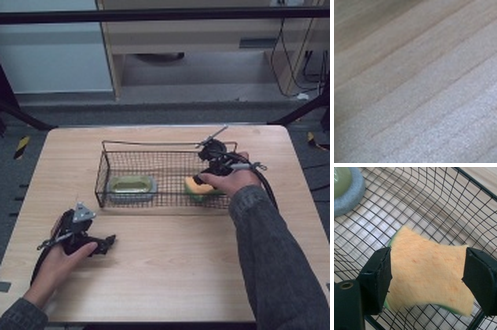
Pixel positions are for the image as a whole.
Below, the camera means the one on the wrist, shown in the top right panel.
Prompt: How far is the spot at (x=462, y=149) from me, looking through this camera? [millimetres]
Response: 98

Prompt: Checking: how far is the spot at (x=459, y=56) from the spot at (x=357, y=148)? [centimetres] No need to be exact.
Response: 4

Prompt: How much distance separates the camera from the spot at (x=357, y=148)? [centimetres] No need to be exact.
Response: 10

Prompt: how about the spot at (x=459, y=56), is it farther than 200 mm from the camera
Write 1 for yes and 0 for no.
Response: 0

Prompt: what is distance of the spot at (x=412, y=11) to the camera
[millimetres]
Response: 118

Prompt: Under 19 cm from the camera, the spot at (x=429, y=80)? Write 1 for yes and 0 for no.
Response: 1

